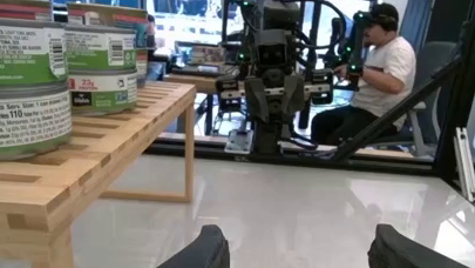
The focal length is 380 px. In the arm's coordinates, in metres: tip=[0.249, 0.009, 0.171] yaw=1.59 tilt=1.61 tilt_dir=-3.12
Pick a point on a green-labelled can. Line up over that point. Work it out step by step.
Green-labelled can: at (101, 51)
Where the gripper would land: below the picture
Error right in the picture ~ -0.145 m
Error up in the picture ~ 0.223 m
Picture right, in the arm's axes = (cos(yaw), sin(yaw)) = (cos(1.59), sin(1.59)) = (-0.019, 1.000)
Picture up, in the arm's axes = (-sin(yaw), cos(yaw)) = (-1.000, -0.019)
Move = error right * picture right + error up * picture up = -0.145 * (-0.019, 1.000) + 0.223 * (-1.000, -0.019) = (-0.220, -0.149) m
New position = tip + move = (0.249, 0.009) + (-0.220, -0.149) = (0.029, -0.140) m
Distance to move = sqrt((-0.220)**2 + (-0.149)**2) = 0.266 m
Lined up already (within 0.02 m)? 0.266 >= 0.02, so no
